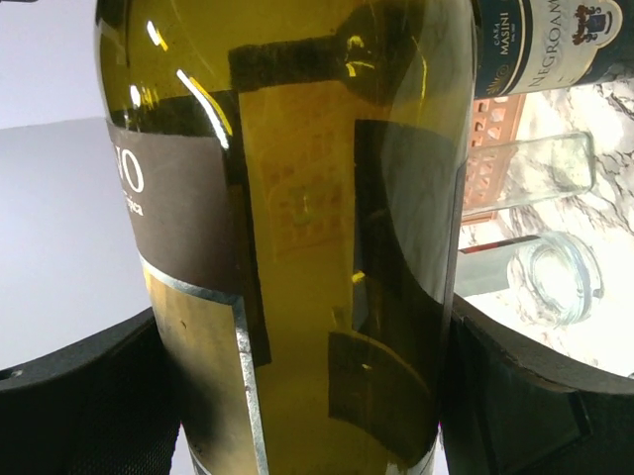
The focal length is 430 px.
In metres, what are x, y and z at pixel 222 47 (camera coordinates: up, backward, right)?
(0.028, -0.063, -0.014)

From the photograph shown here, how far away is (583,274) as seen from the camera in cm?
36.6

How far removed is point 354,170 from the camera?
2.79 inches

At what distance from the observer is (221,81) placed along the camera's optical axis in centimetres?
6.5

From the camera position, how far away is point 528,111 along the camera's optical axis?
1.390 ft

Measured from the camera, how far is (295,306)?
0.08 m

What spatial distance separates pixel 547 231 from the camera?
407 millimetres

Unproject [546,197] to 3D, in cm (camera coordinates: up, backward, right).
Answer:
(3.5, -36.4, 20.0)

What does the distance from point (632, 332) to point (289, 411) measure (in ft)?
1.24

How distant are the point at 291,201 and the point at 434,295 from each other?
1.51 inches

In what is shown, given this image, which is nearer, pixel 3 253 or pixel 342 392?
pixel 342 392

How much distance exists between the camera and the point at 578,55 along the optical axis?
25.6 centimetres

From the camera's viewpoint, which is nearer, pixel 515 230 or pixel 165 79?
pixel 165 79

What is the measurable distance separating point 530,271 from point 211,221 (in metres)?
0.40

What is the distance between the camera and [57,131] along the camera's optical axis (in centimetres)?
78.3

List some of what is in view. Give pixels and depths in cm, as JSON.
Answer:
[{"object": "dark bottle", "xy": [594, 25], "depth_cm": 24.8}]

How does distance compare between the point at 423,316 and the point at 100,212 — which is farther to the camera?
the point at 100,212
